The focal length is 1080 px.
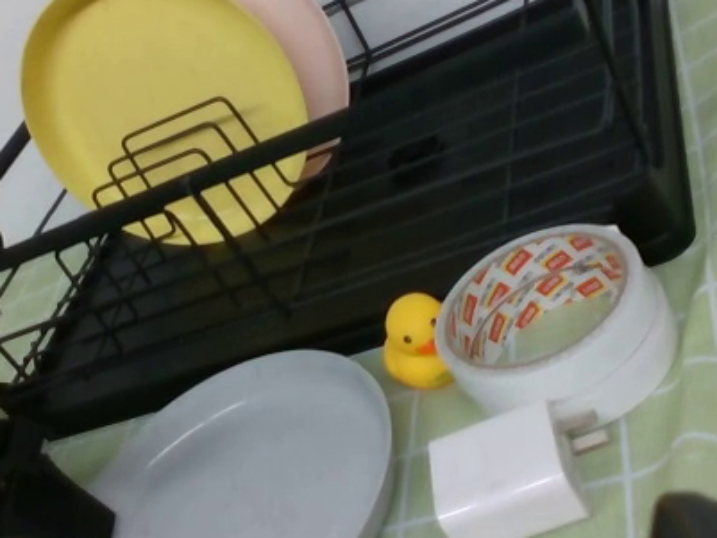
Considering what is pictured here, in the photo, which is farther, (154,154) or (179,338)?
(154,154)

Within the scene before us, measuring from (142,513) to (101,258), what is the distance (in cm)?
27.0

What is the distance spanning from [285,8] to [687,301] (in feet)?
0.98

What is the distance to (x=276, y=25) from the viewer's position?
2.122ft

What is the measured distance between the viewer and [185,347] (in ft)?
2.03

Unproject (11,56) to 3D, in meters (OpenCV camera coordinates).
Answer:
(-0.272, -0.167, 0.840)

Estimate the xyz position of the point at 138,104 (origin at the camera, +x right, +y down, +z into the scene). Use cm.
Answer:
(-14.1, -10.6, 69.1)

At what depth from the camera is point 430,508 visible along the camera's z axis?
1.502 feet

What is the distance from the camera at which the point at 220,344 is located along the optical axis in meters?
0.60

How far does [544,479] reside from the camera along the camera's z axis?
40.4cm

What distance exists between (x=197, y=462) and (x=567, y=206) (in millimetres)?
229

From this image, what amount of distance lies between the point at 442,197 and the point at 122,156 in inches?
8.98

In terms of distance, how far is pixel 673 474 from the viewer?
1.330ft

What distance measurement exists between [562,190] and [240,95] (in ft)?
0.74

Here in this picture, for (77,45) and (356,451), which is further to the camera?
(77,45)

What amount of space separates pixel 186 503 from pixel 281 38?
28.0cm

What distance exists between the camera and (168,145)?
69.4 centimetres

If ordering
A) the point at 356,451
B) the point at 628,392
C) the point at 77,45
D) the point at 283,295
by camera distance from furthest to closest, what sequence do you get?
the point at 77,45 > the point at 283,295 > the point at 356,451 > the point at 628,392

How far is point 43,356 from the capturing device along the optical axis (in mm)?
704

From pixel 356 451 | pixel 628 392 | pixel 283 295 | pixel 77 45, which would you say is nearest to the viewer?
pixel 628 392

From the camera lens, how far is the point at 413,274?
1.795 feet

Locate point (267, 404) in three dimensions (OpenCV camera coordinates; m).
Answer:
(-0.048, 0.072, 0.570)

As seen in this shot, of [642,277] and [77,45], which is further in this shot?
[77,45]
